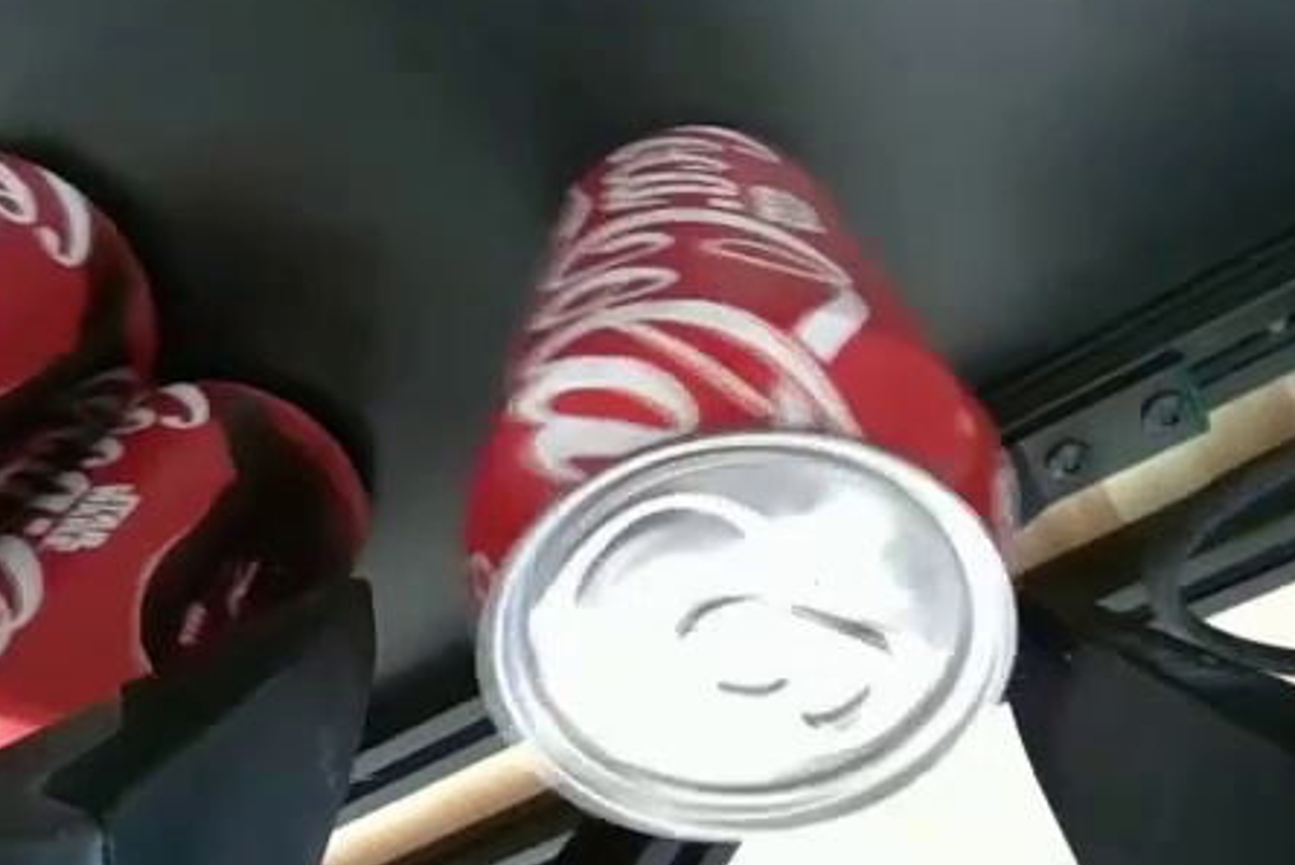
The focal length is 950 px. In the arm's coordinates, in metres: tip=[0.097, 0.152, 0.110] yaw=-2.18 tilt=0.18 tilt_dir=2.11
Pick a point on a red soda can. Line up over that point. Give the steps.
Red soda can: pixel (740, 516)
Where the gripper would land: (689, 621)
Gap right in the image ~ 0.003 m
Gap up in the image ~ 0.020 m
Image right, in the arm's axes = (cos(yaw), sin(yaw)) = (cos(-2.18), sin(-2.18)) = (-0.572, -0.820)
Image up, in the arm's axes = (-sin(yaw), cos(yaw)) = (0.820, -0.572)
Move = gap right * image right + gap up * image up = 0.003 * (-0.572, -0.820) + 0.020 * (0.820, -0.572) = (0.015, -0.014) m
Goal = tip + move = (0.097, 0.152) + (0.015, -0.014) = (0.112, 0.138) m
Length of the move = sqrt(0.015**2 + (-0.014)**2) = 0.021 m
Lined up already (within 0.02 m)? 0.021 >= 0.02, so no
